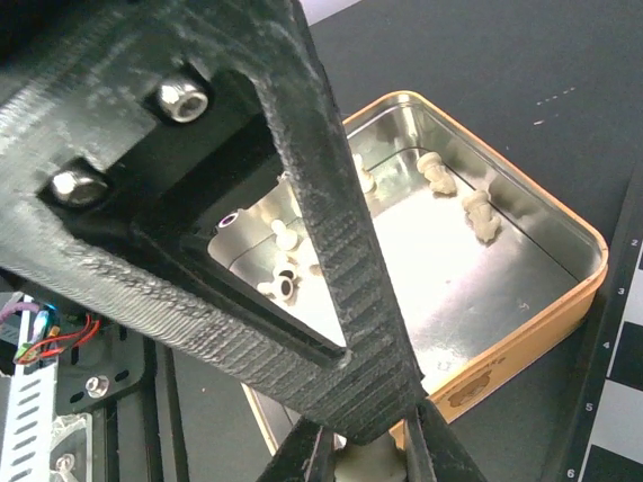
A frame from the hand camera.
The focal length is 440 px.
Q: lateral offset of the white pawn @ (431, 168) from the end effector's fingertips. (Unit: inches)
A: 1.8 inches to the right
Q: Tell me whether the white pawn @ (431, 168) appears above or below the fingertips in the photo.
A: above
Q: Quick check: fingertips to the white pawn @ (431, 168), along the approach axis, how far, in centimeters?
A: about 23.4 centimeters
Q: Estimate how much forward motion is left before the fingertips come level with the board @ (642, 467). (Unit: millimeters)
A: about 62 millimeters
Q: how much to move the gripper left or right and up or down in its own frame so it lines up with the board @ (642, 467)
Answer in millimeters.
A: 119 millimeters to the right and 86 millimeters down
